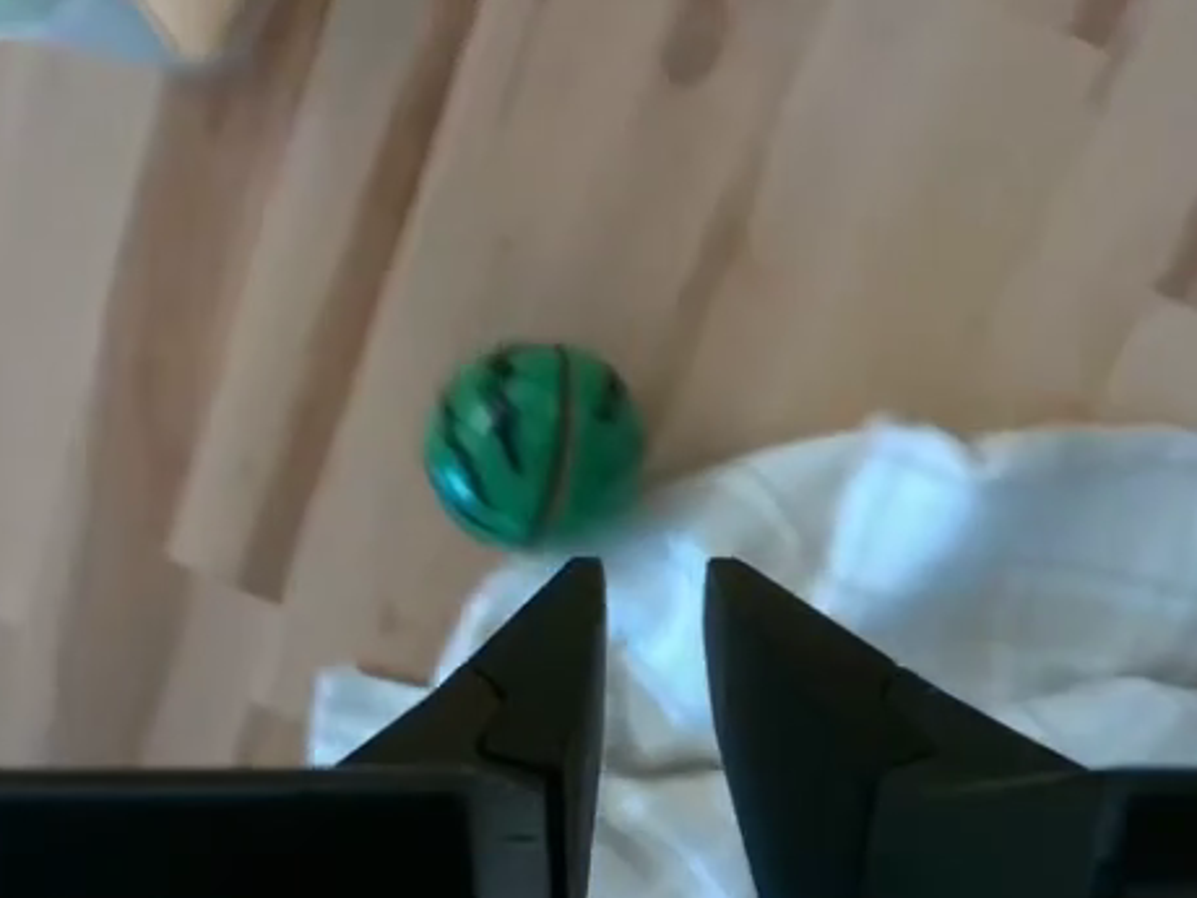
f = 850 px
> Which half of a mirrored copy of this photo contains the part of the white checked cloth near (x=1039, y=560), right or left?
left
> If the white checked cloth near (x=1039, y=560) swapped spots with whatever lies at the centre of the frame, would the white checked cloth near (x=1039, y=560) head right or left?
left
